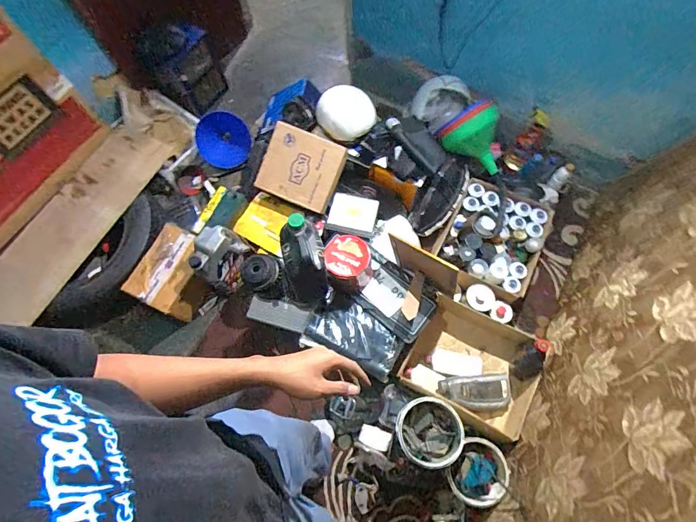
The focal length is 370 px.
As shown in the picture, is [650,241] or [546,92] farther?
[546,92]

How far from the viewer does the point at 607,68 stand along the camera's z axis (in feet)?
4.04

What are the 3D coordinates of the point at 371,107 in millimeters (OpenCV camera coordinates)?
(92, -610, 1460)

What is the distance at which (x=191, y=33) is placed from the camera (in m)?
1.52

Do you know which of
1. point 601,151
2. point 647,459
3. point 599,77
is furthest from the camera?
point 601,151

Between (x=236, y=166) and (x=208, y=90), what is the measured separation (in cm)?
48.9

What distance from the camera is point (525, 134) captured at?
1495mm

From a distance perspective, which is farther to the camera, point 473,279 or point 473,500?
point 473,279

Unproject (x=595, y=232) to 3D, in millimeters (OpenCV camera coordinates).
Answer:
(924, -108, 1372)

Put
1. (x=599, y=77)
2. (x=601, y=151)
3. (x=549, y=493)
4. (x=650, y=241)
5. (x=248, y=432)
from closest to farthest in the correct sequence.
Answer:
(x=248, y=432) → (x=549, y=493) → (x=650, y=241) → (x=599, y=77) → (x=601, y=151)

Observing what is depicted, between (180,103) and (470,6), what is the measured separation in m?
1.45

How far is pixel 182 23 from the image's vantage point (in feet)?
4.81

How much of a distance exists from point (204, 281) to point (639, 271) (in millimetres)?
1416

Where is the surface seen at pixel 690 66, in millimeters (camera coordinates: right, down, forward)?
(1058, -600, 1135)

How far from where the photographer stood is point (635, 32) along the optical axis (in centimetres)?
113.5

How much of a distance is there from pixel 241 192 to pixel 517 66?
46.37 inches

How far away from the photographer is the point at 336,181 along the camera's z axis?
146.0cm

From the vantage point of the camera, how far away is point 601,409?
917 millimetres

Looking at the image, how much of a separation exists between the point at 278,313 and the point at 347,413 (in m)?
0.47

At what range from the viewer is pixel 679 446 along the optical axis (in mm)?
678

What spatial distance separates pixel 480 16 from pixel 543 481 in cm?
147.9

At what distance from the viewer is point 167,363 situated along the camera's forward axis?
0.46m

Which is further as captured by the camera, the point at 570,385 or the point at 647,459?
the point at 570,385
